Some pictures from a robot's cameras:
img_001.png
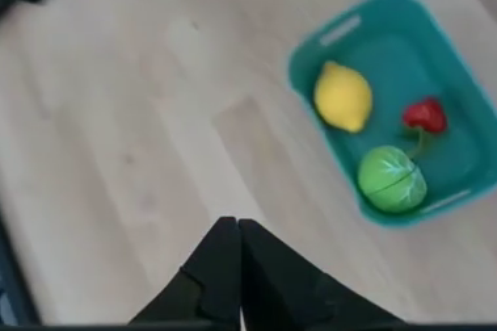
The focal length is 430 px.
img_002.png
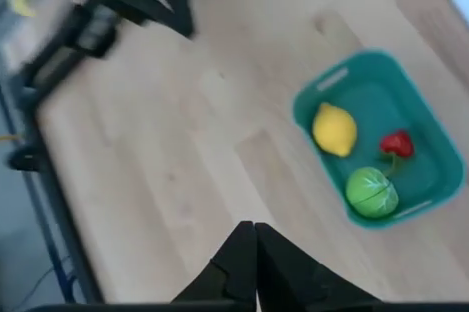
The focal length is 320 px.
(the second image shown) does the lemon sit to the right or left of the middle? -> Right
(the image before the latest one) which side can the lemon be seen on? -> Right
